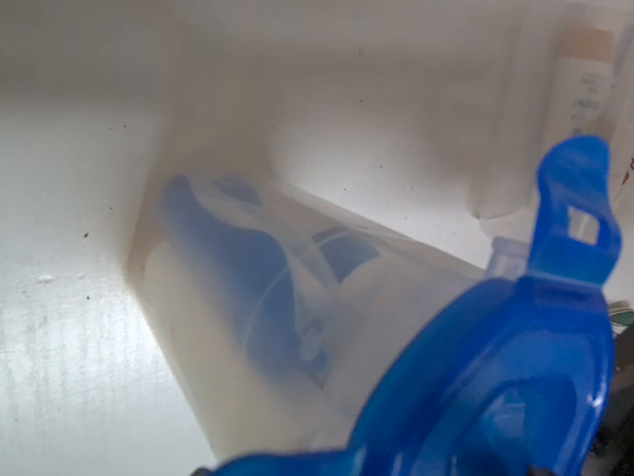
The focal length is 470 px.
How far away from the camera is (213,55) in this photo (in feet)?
0.578

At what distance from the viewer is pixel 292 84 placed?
196 millimetres

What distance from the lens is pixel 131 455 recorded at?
21.0 cm

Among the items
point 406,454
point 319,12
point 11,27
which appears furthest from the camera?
point 319,12

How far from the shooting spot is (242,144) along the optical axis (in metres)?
0.192

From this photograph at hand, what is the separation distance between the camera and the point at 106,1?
15.4cm

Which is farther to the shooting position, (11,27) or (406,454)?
(11,27)

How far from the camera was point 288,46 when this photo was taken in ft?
0.622

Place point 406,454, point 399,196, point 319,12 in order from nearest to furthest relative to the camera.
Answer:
point 406,454 < point 319,12 < point 399,196

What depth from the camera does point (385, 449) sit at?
0.235ft

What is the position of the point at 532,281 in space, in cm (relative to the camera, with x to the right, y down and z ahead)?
(4.1, 0.8, 8.3)

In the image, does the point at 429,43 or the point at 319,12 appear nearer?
the point at 319,12

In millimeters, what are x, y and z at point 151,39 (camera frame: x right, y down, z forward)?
(-55, -63, 164)

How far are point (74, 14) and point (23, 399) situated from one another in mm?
125

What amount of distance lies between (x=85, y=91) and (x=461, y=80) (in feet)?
0.595

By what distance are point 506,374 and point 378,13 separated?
174 millimetres

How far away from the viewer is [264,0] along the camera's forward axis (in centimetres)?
17.9

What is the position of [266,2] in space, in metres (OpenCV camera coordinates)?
(-0.018, -0.084, 0.180)

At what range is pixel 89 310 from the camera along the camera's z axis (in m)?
0.182

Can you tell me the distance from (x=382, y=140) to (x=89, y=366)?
0.509 feet

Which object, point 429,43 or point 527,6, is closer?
point 429,43

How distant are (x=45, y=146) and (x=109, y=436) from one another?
0.111m

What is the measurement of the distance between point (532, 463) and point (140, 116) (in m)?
0.155
